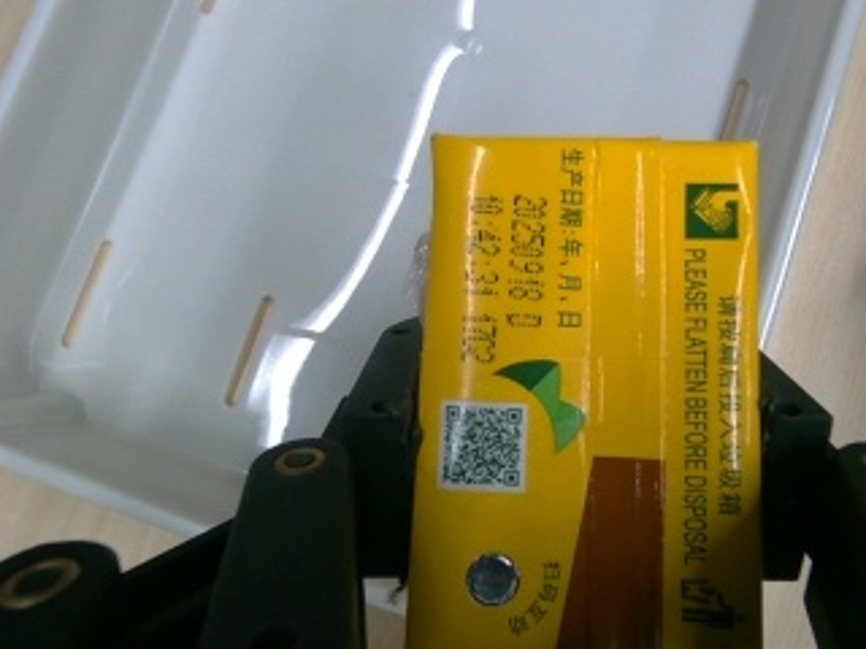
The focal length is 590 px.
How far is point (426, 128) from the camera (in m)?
0.190
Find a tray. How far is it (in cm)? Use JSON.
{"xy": [242, 174], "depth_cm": 18.9}
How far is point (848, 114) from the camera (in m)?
0.190
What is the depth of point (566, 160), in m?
0.074
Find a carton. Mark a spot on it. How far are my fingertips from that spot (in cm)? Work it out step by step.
Where the fingertips would meet: at (556, 363), depth ≈ 11.4 cm
Carton: at (588, 377), depth ≈ 7.1 cm
Ahead = object depth - fingertip depth = 7.1 - 11.4 = -4.3 cm
Right of the fingertips ≈ 0.0 cm
Down from the fingertips ≈ -0.1 cm
Total distance = sqrt(ahead^2 + right^2 + down^2) = sqrt((-4.3)^2 + 0.0^2 + (-0.1)^2) = 4.3 cm
